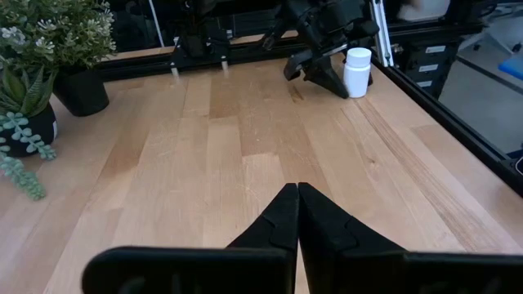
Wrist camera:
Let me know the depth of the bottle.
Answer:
415 mm
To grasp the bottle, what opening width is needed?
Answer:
41 mm
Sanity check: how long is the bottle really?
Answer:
79 mm
